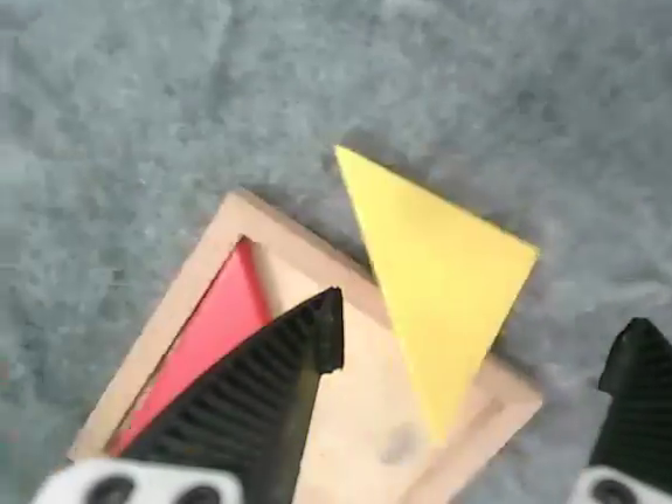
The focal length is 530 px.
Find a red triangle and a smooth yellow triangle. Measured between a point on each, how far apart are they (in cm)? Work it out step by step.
Red triangle: pixel (231, 311), depth: about 18.6 cm
Smooth yellow triangle: pixel (450, 270), depth: about 17.6 cm
Difference in the image plane: about 7.6 cm
Depth difference = 18.6 - 17.6 = 1.0 cm
Total distance = sqrt(difference in the image plane^2 + depth difference^2) = sqrt(7.6^2 + 1.0^2) = 7.7 cm
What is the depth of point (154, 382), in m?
0.20
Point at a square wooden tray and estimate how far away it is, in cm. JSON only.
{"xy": [369, 454], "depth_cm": 20.4}
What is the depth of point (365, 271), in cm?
18.2
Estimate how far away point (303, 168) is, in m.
0.17
